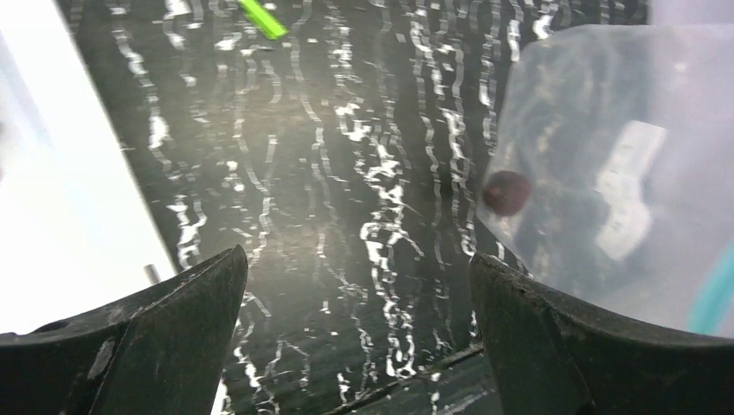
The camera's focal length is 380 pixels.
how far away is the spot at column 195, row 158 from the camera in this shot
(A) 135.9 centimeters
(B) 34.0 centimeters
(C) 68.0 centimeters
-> B
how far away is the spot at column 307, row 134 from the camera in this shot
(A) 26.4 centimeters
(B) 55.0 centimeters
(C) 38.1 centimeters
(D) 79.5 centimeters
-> C
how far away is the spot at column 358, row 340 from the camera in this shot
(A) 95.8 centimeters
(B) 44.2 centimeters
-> B
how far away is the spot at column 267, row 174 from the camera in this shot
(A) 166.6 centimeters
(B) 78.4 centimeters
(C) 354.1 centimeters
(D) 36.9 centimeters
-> D
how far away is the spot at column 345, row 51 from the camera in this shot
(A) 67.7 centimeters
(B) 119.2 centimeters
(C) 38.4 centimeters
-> C
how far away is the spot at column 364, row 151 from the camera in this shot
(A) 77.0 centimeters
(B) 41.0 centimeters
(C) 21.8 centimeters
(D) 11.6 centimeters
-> B
